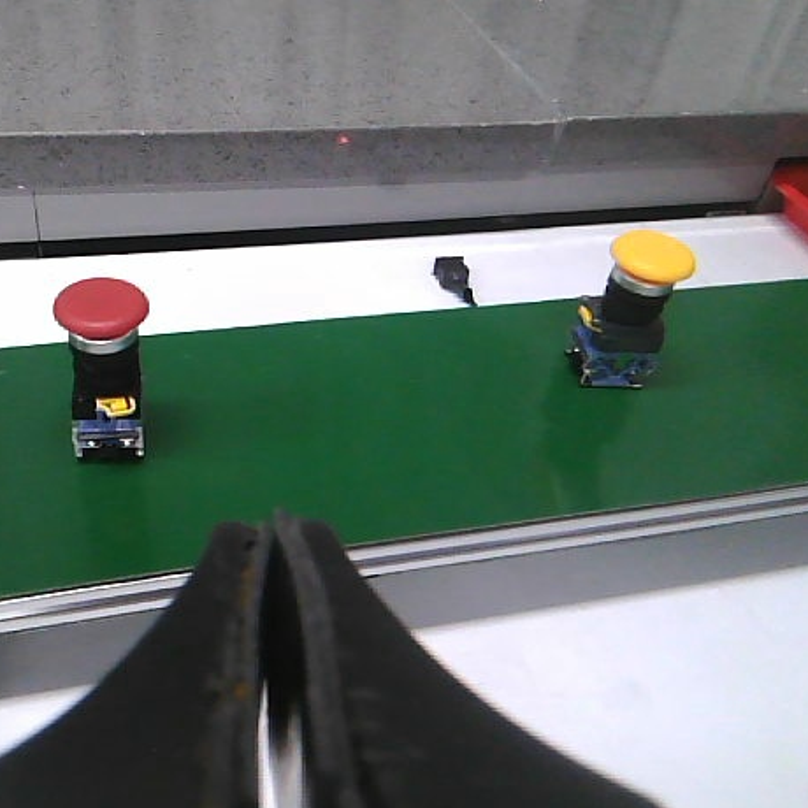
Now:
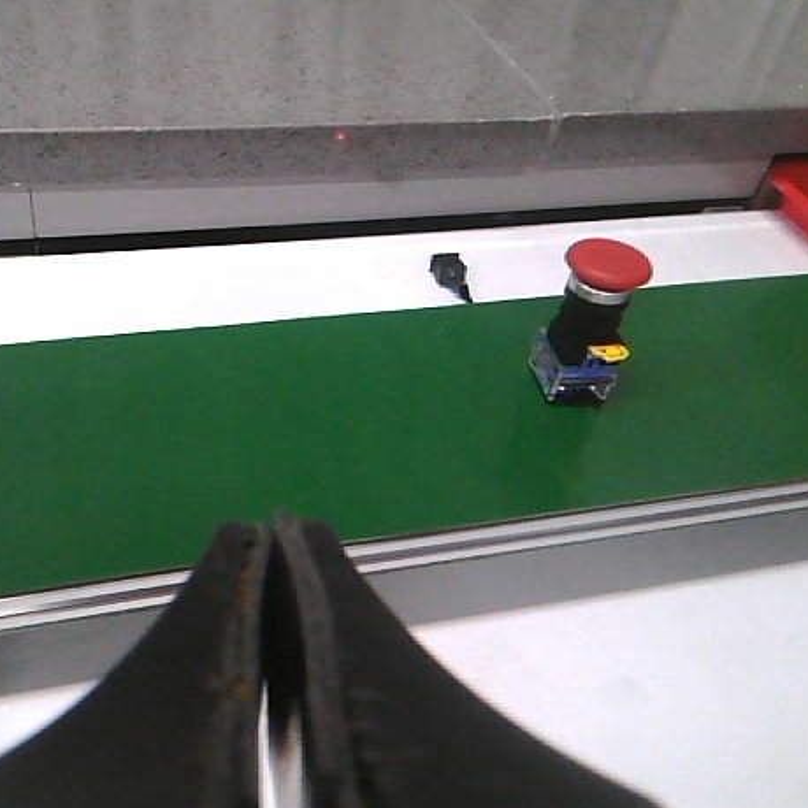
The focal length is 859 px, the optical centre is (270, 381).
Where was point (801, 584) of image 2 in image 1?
[806, 587]
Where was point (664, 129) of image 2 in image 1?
[668, 132]
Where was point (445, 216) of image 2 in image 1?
[448, 220]
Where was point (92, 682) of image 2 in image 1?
[92, 683]
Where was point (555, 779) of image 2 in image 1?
on the gripper
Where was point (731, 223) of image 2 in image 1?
[734, 228]
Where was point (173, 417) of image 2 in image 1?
[177, 419]
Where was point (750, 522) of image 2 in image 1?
[755, 526]
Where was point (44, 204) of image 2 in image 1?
[48, 207]
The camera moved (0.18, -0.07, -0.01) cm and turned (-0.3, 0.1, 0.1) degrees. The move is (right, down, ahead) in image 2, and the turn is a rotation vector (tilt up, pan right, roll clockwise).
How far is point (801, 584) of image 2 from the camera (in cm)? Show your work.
Same point in image 1: (806, 587)
Lens distortion: small
Without the rotation = (806, 587) rotated by (0.3, -0.1, -0.1) degrees = (804, 581)
Parallax in x = 804 - 801 = 3 px, too small to triangulate
Depth ≈ 43.8 cm
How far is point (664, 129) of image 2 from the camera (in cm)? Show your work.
Same point in image 1: (668, 132)
Lens distortion: small
Without the rotation = (668, 132) rotated by (0.3, -0.1, -0.1) degrees = (666, 127)
Parallax in x = 666 - 664 = 2 px, too small to triangulate
Depth ≈ 64.3 cm
